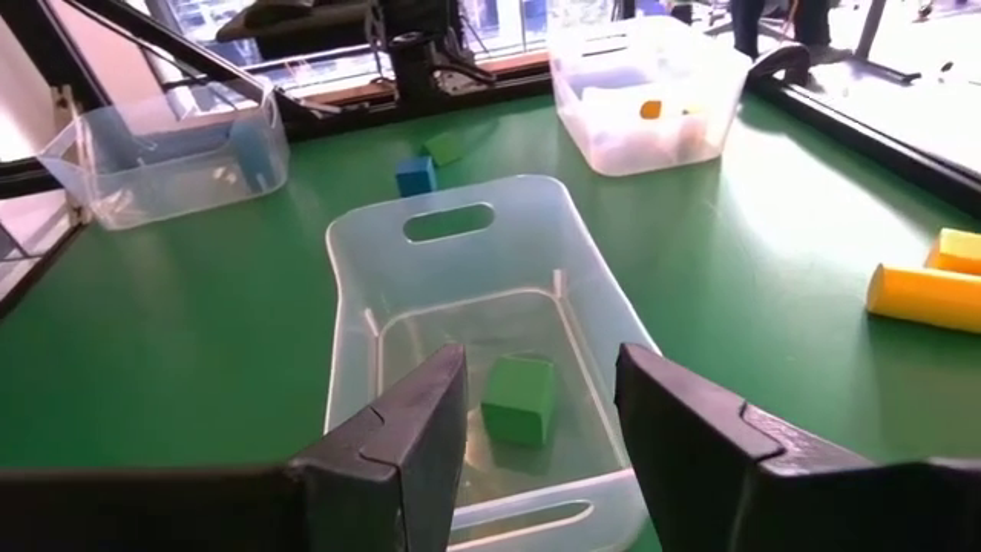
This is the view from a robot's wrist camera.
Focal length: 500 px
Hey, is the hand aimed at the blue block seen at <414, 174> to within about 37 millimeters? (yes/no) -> no
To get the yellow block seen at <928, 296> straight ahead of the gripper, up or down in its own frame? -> It's down in the gripper's frame.
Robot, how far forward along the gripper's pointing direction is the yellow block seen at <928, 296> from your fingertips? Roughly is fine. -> Around 6 inches to go.
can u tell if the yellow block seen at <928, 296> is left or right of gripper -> Right, that's it.
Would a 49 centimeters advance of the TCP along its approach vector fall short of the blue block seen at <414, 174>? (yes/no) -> no
